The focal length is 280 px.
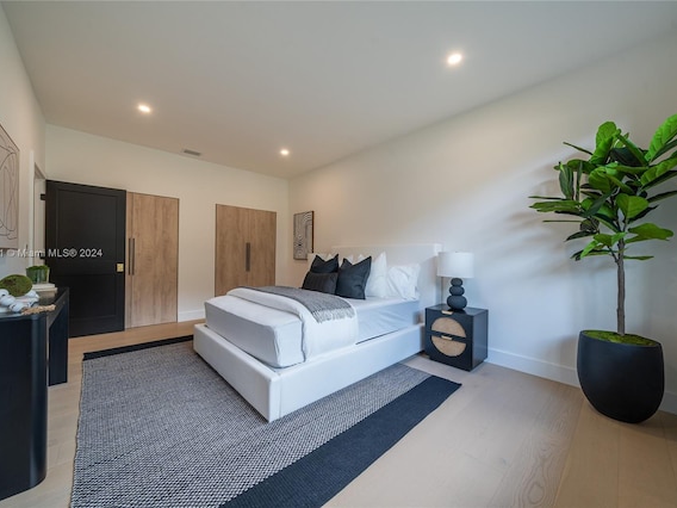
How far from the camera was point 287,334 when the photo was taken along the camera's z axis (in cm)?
195

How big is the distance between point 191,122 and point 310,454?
12.0 feet

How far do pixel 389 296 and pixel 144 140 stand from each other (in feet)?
13.1

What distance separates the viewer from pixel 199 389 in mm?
2217

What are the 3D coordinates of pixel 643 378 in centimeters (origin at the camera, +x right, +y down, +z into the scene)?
(190, 78, 180)

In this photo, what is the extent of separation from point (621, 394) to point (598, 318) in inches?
26.5

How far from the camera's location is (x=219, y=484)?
130 centimetres

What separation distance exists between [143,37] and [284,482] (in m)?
3.06

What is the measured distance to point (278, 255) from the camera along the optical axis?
579 cm

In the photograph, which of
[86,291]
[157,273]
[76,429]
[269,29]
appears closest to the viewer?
[76,429]

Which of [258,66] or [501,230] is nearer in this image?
[258,66]

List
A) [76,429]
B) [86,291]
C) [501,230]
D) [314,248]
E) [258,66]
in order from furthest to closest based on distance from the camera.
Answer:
1. [314,248]
2. [86,291]
3. [501,230]
4. [258,66]
5. [76,429]

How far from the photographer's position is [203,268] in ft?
15.5

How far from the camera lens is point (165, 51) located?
2182 mm

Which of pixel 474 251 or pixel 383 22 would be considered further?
pixel 474 251

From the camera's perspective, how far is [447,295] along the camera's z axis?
128 inches

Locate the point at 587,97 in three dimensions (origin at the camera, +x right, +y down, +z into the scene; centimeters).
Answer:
(211, -134, 243)

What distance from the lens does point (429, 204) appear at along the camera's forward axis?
3460 mm

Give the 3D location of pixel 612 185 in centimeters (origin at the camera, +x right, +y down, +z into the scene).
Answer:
(183, -46, 192)

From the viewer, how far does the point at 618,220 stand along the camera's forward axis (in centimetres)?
204

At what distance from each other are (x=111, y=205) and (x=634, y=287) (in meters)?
5.67

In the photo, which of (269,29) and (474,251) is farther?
(474,251)

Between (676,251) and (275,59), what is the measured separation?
3.35 meters
